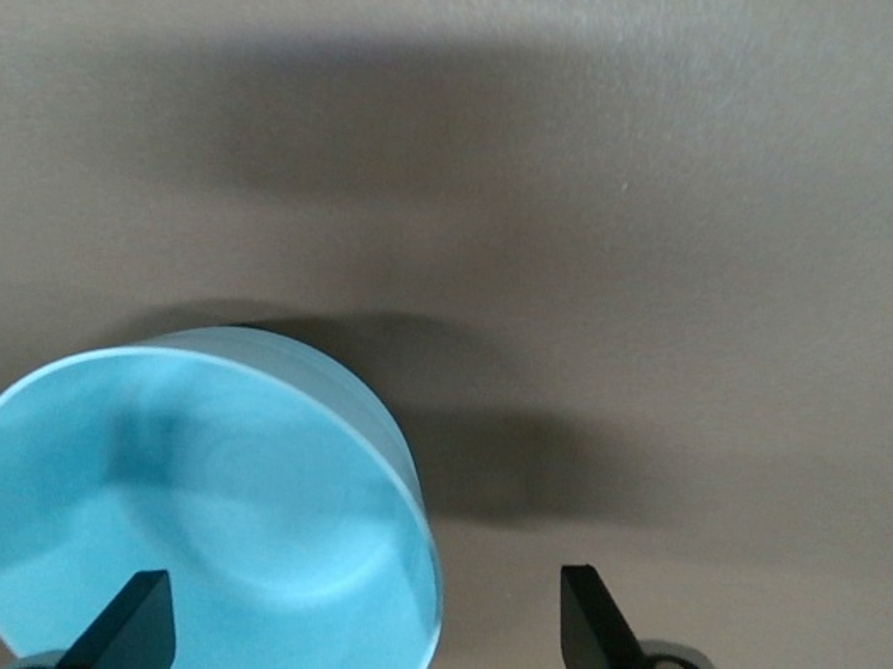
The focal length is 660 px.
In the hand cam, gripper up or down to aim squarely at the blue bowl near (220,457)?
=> Shift up.
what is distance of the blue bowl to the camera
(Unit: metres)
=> I'd say 0.199 m.
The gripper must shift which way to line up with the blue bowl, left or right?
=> Easy: left.
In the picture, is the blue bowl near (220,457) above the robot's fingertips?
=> Yes.
